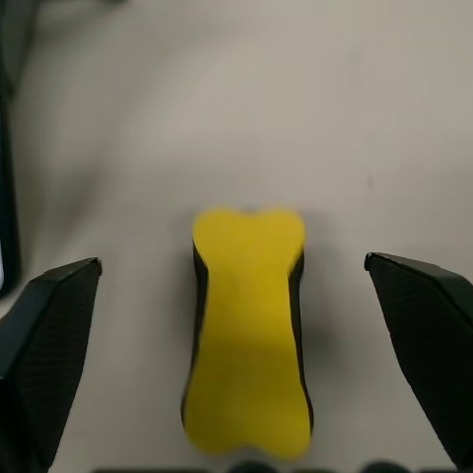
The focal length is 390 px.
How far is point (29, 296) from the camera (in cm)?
7.3
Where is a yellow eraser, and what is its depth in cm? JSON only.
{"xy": [247, 398], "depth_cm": 9.7}
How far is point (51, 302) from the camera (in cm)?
7.2
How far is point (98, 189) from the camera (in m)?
0.137
